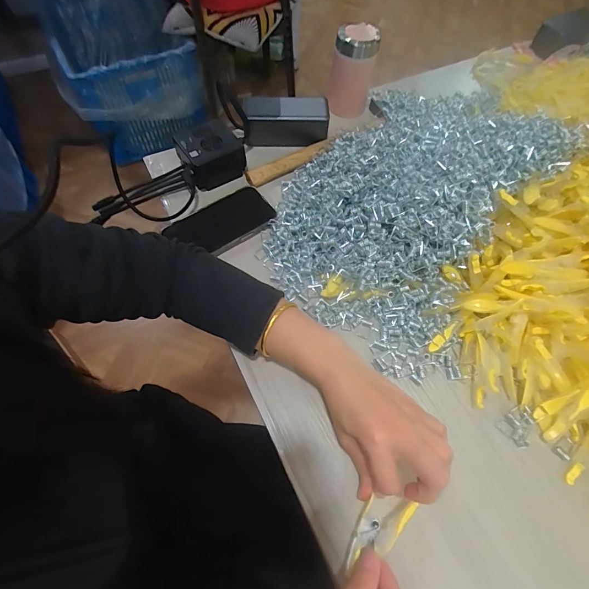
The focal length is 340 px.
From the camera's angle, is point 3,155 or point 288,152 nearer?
point 288,152

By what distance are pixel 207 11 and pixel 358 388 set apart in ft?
4.61

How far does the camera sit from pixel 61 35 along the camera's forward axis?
1424 mm

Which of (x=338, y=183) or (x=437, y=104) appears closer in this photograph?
(x=338, y=183)

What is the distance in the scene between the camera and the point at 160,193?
0.48 meters

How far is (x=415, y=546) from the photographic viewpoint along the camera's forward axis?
0.32 meters

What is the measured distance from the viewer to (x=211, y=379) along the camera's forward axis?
1096mm

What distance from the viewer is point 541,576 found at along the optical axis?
1.015ft

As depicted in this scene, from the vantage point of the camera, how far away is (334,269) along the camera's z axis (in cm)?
40.7

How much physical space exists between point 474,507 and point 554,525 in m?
0.07

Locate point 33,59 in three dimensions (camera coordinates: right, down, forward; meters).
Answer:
(-1.234, -1.109, 1.611)

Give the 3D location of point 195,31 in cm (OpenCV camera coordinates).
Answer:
(-36.1, -96.2, 124.8)

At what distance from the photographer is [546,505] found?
1.086ft

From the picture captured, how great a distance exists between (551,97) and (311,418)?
62.5 cm

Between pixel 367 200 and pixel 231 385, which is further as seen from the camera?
pixel 231 385

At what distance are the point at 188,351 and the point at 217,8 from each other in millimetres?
1173

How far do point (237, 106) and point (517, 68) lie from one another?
0.61 m

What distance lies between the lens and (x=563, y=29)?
2.326 ft

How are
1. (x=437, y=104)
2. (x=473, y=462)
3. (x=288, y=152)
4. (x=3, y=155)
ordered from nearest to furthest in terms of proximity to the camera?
(x=473, y=462) → (x=288, y=152) → (x=437, y=104) → (x=3, y=155)

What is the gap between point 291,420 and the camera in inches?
13.93

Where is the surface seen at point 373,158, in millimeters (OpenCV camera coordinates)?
(98, -168, 421)

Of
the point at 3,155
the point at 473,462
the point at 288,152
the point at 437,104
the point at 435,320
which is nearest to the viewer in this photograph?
the point at 473,462

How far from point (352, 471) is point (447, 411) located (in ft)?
0.40
